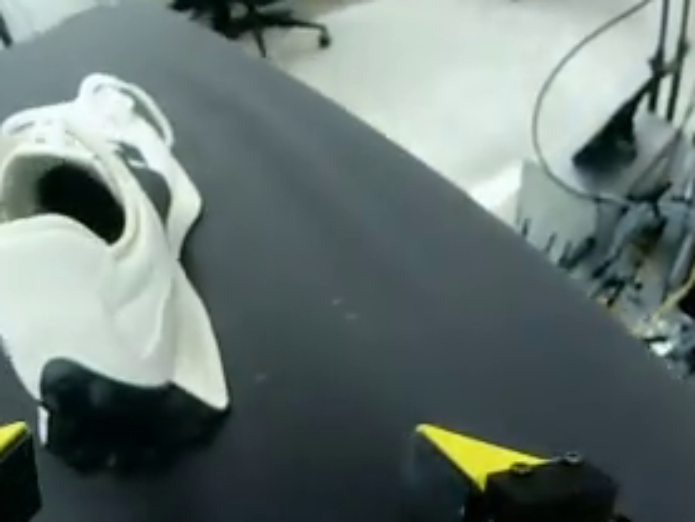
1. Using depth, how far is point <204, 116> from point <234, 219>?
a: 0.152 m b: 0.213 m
a: 0.152 m
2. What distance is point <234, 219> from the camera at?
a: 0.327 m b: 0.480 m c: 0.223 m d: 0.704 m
a: 0.327 m
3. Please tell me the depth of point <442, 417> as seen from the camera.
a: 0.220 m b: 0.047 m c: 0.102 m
a: 0.220 m
